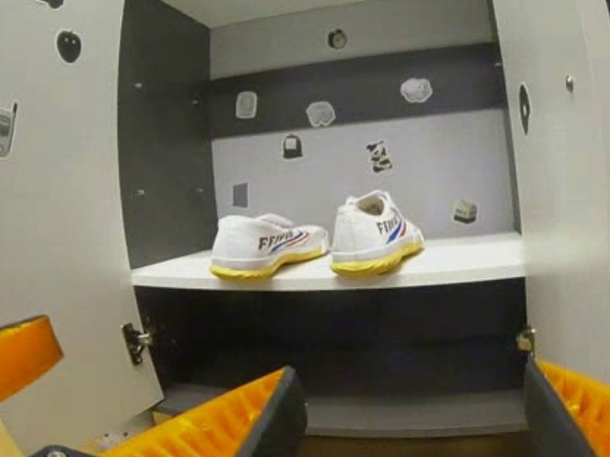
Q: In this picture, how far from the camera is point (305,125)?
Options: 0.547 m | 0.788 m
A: 0.788 m
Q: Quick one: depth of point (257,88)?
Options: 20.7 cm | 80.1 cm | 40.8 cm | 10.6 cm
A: 80.1 cm
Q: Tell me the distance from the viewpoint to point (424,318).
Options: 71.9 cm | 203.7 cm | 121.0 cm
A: 71.9 cm
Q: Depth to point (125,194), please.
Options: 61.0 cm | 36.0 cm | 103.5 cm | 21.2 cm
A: 61.0 cm
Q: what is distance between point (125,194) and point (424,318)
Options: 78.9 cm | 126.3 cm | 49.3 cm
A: 49.3 cm
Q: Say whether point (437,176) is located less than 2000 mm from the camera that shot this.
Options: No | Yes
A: Yes
